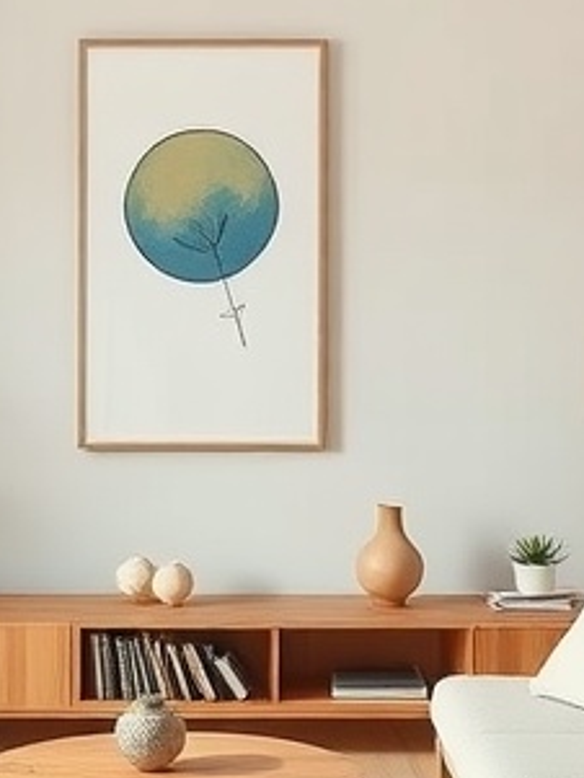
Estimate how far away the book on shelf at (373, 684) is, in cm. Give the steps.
Opposite edges: (329, 689), (428, 684)
Physical size ≈ 27.4 cm
Apparent size = √((428 − 329)² + (689 − 684)²) = 99 px
Focal length ≈ 2180 px
Distance = focal length × physical size / apparent size = 2180 × 27.4 / 99 = 603.4 cm
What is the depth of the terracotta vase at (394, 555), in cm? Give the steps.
Opposite edges: (390, 503), (390, 606)
Physical size ≈ 28.7 cm
Apparent size = 606 − 503 = 103 px
Distance = focal length × physical size / apparent size = 2180 × 28.7 / 103 = 607.4 cm
